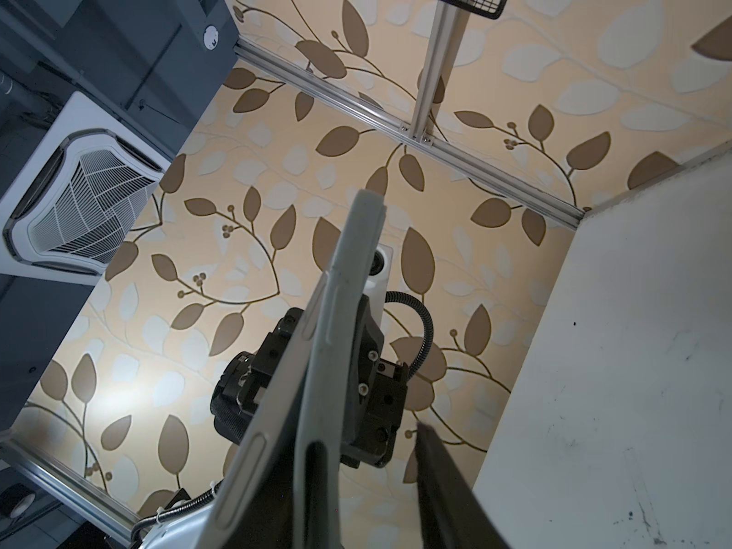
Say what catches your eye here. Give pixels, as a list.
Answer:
- case [353,266]

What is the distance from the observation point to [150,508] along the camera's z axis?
25.47 inches

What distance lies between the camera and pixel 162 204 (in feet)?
2.382

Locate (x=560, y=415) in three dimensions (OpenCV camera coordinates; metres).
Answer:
(0.289, 0.196, 0.469)

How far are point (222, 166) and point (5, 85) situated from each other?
1.339 m

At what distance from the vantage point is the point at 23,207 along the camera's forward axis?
1.333m

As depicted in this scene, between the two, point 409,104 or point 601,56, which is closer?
point 601,56

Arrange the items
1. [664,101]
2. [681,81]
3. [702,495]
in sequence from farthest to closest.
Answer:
[664,101] → [681,81] → [702,495]

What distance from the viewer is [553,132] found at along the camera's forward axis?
0.556 m

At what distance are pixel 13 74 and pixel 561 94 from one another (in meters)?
2.116

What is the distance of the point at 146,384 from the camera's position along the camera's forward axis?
0.682 m

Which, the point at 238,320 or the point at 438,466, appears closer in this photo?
the point at 438,466

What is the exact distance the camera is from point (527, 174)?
2.255 ft

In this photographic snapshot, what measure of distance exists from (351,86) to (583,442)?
759mm

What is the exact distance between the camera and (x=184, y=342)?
694 millimetres

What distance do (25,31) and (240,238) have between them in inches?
58.79

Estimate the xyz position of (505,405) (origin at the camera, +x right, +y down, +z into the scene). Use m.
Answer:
(0.305, 0.267, 0.687)

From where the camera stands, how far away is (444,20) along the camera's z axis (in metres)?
0.445
